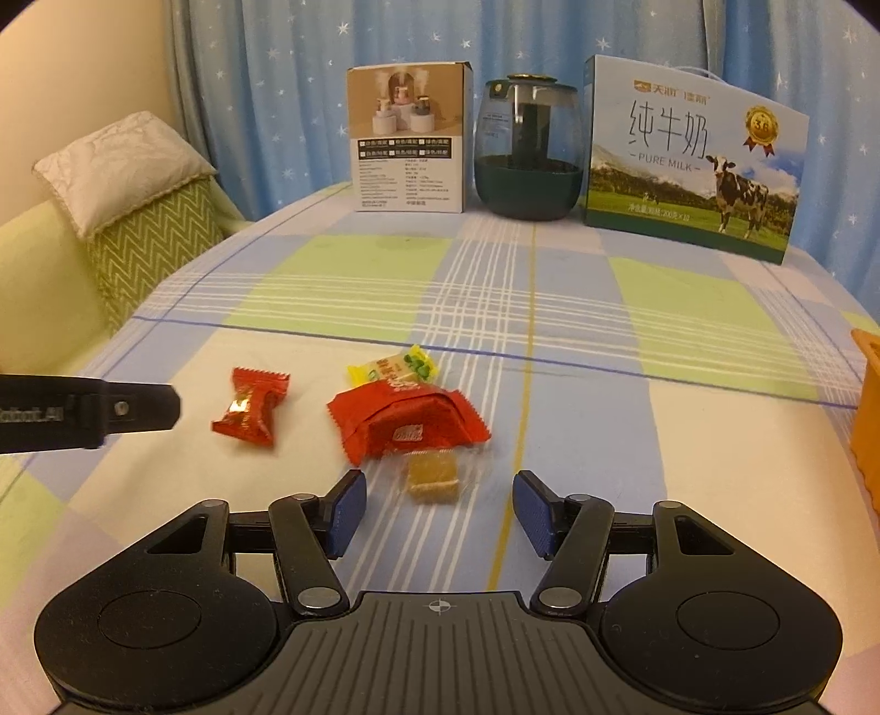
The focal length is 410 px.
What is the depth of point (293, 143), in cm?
94.6
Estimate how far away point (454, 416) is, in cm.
18.1
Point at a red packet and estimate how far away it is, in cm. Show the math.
Location: (404, 421)
Edges: (337, 428), (471, 404)
Apparent size = √((471 − 337)² + (428 − 404)²) = 136 px
True size ≈ 6.4 cm
Depth = focal length × true size / apparent size = 410 × 6.4 / 136 = 19.3 cm
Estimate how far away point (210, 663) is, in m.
0.039
